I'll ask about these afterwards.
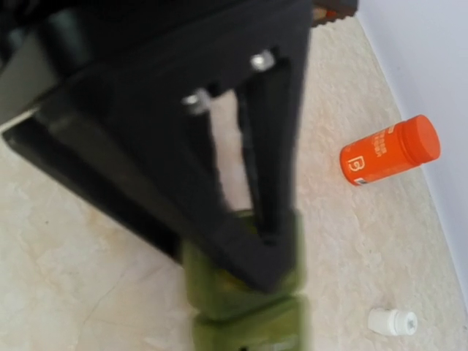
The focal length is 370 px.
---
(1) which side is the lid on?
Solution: Right
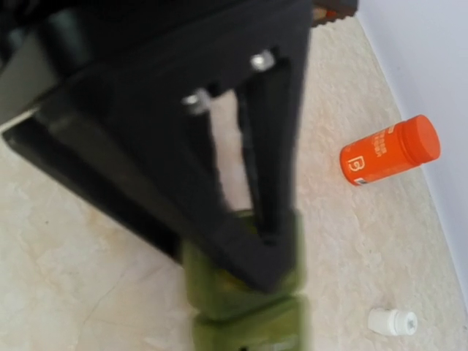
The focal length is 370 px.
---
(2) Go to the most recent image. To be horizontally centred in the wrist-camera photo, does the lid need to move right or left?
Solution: Left
